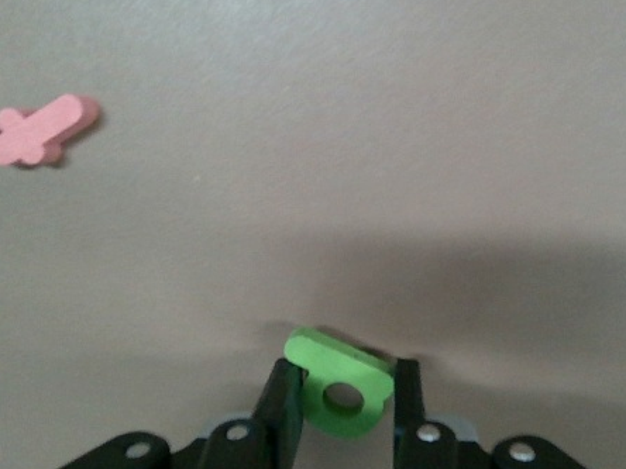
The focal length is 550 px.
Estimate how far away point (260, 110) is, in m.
0.160
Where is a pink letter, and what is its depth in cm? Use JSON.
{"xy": [34, 130], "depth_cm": 15.4}
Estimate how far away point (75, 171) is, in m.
0.163
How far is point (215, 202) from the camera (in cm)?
16.3
